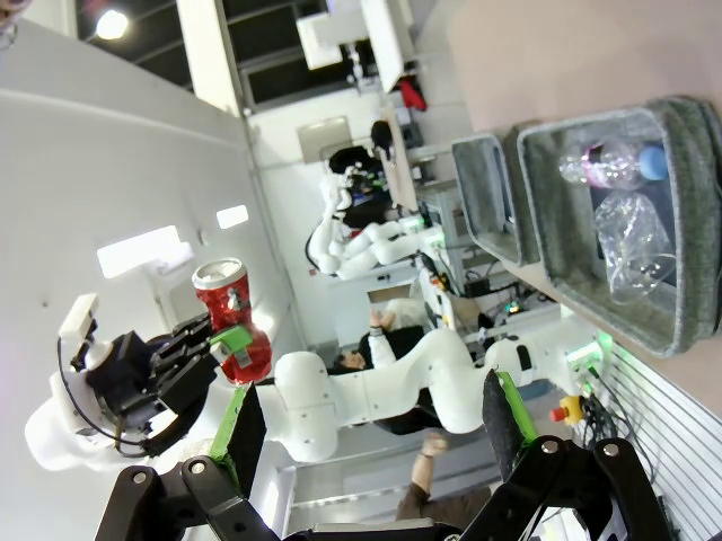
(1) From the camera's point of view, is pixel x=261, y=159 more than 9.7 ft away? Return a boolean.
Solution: true
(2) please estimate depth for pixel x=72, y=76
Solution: 6.3 ft
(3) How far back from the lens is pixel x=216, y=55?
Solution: 15.3 ft
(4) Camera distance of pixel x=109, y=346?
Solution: 1.2 ft
